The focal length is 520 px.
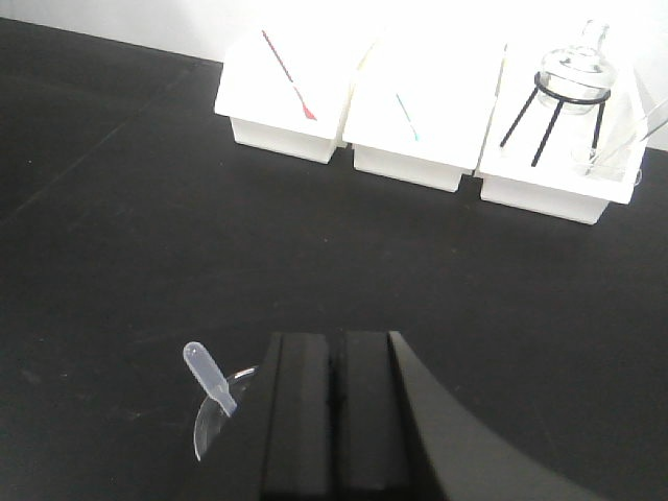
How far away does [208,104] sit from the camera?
0.758 meters

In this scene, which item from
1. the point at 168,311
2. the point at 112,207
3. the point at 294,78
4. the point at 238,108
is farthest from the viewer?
the point at 294,78

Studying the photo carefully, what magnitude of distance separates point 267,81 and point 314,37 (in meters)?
0.130

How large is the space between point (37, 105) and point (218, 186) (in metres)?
0.313

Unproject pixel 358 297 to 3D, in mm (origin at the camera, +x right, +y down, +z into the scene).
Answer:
(22, 61, 502)

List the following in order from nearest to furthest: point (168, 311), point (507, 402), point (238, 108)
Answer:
point (507, 402) < point (168, 311) < point (238, 108)

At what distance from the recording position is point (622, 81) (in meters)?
0.641

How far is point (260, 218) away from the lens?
0.578m

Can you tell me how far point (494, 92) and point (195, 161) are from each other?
0.373 m

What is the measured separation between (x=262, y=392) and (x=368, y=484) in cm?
2.6

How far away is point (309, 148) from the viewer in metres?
0.635

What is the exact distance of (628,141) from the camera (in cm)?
55.8

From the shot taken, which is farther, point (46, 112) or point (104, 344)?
point (46, 112)

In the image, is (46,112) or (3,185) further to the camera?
(46,112)

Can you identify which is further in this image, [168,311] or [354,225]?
[354,225]

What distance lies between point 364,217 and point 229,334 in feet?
0.709

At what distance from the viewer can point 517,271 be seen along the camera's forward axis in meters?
0.546

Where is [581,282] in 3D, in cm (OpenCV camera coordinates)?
(25.6, 4.8, 54.3)

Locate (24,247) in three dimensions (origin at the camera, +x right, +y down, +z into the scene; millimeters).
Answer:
(-307, 12, 512)

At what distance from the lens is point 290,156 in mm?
674

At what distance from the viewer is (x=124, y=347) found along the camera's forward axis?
437 millimetres

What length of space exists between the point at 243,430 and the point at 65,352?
1.339 ft

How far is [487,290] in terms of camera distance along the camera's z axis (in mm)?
523
